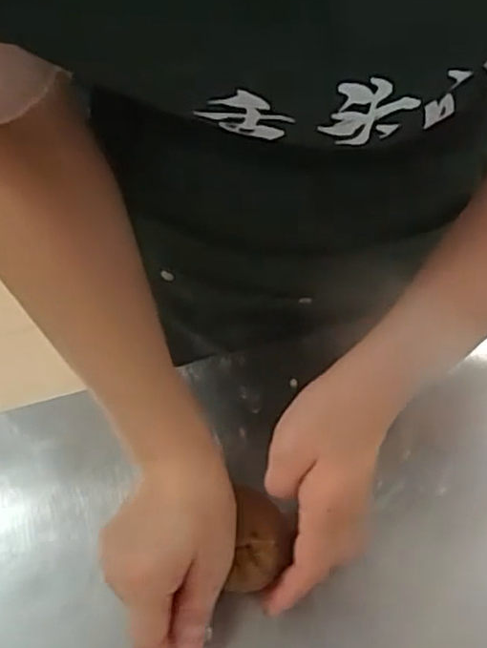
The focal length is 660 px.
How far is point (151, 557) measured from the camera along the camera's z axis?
1.161 feet

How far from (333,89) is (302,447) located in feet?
0.57

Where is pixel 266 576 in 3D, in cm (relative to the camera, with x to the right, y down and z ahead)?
(1.3, 15.1, 37.6)

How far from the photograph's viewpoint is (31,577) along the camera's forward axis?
1.382ft

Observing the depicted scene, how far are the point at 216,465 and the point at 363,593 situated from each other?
127 millimetres

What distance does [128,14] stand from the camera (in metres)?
0.25

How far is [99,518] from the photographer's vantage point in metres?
0.43

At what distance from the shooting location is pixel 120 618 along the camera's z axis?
1.310 feet

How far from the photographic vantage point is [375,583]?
393 millimetres

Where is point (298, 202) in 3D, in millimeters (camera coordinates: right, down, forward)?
(36, -72, 421)

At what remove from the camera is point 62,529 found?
0.43 metres

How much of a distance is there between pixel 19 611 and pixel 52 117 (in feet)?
0.94

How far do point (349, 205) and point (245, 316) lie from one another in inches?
4.99

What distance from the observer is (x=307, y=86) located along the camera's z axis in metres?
0.28

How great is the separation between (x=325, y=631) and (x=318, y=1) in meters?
0.33

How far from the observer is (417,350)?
13.82 inches

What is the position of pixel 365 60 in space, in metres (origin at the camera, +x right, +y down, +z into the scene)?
(0.047, -0.097, 0.264)
